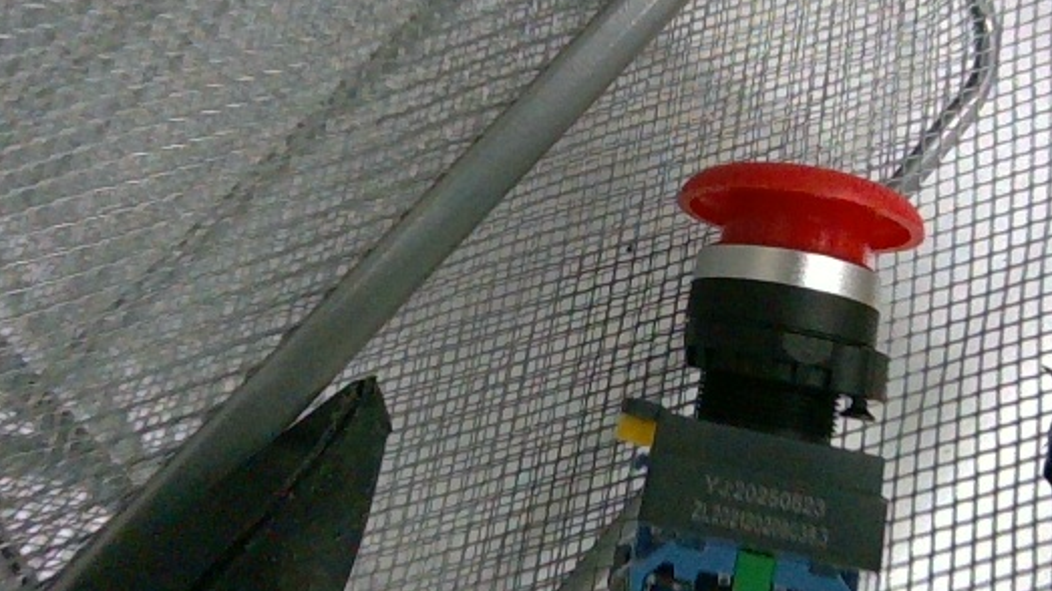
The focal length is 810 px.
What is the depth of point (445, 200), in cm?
9.7
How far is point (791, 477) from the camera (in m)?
0.100
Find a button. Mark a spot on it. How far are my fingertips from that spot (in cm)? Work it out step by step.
Where the fingertips would meet: pixel (703, 388), depth ≈ 10.2 cm
Button: pixel (801, 210), depth ≈ 11.0 cm
Ahead = object depth − fingertip depth = 11.0 − 10.2 = 0.8 cm
Right of the fingertips ≈ 1.4 cm
Down from the fingertips ≈ -2.3 cm
Total distance = √(ahead² + right² + down²) = √(0.8² + 1.4² + (-2.3)²) = 2.8 cm
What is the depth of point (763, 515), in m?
0.099
